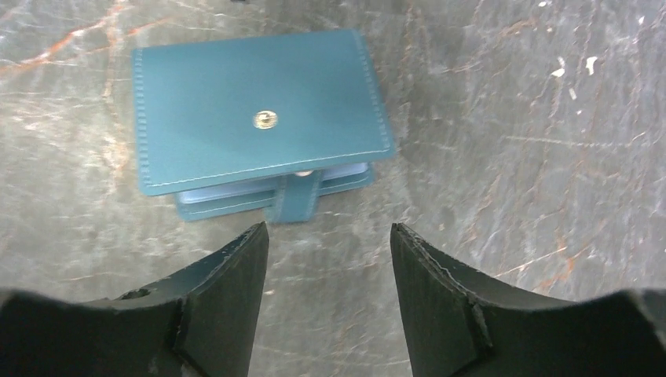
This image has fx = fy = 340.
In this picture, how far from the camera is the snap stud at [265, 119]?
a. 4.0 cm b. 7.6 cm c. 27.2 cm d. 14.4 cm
d
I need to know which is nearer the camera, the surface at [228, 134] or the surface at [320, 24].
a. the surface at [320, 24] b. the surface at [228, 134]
b
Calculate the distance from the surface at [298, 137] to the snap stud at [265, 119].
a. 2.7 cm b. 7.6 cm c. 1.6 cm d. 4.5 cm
c
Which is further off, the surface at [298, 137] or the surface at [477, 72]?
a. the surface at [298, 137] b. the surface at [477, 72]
b
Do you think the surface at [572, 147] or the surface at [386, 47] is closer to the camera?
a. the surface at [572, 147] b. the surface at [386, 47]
b
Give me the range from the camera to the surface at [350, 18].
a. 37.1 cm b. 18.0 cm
b
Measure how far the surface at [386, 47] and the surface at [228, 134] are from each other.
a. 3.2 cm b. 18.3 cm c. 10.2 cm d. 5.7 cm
c
